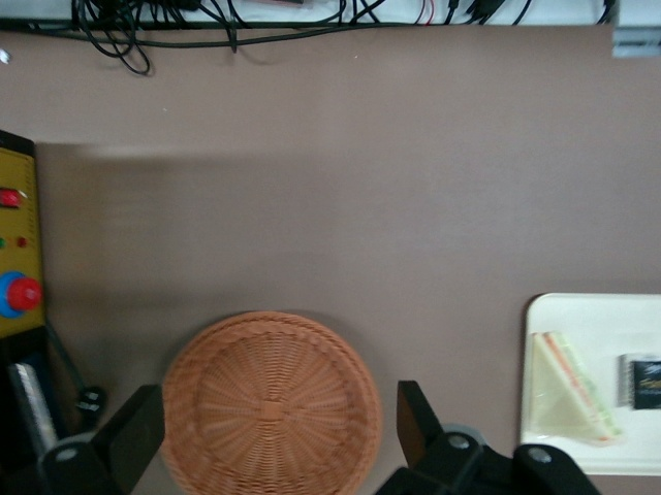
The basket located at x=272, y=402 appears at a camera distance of 57 cm.
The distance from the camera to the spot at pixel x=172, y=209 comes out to 57 cm.
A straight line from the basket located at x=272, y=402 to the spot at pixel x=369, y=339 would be 16 cm long.
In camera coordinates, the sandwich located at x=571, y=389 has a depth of 58 cm.
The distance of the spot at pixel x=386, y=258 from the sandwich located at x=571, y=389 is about 33 cm.
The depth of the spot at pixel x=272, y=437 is 57 cm.
